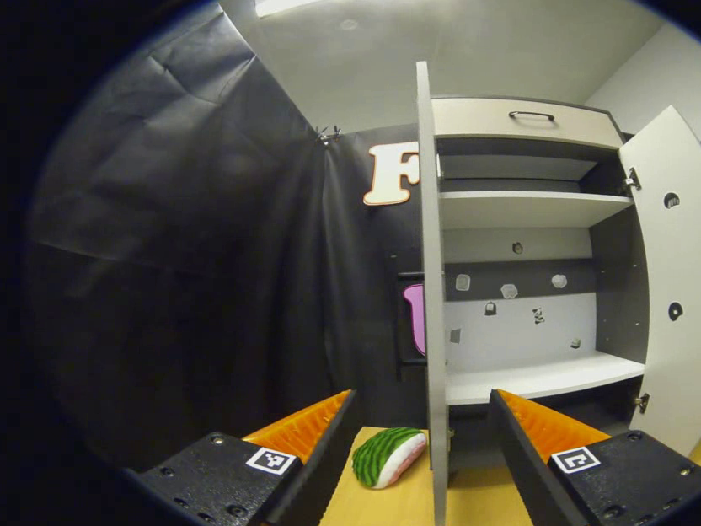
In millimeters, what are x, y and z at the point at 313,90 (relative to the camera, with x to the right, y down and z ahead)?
(-331, -1219, 1379)

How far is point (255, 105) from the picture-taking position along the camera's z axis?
590 mm

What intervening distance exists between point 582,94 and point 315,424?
2.59 meters

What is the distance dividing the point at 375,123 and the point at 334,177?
387 millimetres

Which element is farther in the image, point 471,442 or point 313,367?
point 313,367

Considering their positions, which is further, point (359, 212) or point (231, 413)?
point (359, 212)

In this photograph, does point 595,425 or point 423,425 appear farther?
point 423,425

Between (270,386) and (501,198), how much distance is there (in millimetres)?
749

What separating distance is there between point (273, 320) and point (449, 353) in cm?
51.4

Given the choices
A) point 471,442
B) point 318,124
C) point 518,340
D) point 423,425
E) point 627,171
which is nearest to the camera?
point 627,171

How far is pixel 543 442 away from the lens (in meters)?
0.07

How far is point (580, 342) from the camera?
0.56 metres

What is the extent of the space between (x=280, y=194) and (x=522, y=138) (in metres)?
0.66

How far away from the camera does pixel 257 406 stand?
1.832ft

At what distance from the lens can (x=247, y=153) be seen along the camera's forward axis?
601 millimetres

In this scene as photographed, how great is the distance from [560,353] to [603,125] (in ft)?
2.51

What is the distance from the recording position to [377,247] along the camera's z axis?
944 mm

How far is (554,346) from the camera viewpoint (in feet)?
1.94

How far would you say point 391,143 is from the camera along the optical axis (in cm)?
99.0

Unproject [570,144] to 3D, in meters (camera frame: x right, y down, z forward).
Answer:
(0.469, -0.327, 0.404)

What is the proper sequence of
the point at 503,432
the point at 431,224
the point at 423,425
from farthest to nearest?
the point at 423,425 > the point at 431,224 > the point at 503,432

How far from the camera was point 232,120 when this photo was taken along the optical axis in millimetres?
519

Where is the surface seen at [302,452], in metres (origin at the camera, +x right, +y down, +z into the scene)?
(-0.027, 0.085, 0.085)
